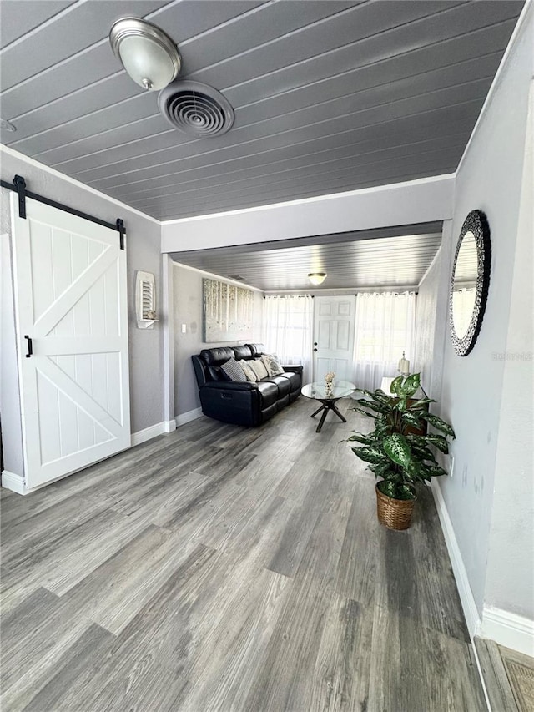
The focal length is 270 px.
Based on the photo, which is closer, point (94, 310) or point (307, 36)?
point (307, 36)

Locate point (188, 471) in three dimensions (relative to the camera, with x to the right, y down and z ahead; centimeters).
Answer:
(-71, 103, 244)

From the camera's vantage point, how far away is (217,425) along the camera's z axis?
3701 millimetres

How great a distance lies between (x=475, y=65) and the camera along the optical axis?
1.12m

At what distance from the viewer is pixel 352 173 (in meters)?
1.93

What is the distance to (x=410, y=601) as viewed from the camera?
1.28m

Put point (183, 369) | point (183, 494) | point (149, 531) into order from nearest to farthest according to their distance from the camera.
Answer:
point (149, 531)
point (183, 494)
point (183, 369)

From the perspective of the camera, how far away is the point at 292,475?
2.41 meters

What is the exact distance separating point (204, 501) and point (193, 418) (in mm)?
1972

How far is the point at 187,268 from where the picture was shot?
3818mm

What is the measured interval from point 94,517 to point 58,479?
69cm

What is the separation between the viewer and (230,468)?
250cm

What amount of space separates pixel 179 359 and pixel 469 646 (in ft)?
11.4

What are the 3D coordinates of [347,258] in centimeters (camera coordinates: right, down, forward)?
(100, -121, 338)

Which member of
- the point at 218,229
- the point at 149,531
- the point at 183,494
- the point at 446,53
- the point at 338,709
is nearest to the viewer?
the point at 338,709

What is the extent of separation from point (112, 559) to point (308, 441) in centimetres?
213

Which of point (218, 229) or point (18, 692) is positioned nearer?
point (18, 692)

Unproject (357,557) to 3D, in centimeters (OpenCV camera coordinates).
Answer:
(51, 113, 153)

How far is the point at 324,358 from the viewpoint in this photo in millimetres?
5863

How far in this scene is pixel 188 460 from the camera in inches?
104

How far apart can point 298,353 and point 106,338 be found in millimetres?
4137

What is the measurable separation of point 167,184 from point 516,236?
2.29 meters

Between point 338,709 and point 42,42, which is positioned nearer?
point 338,709
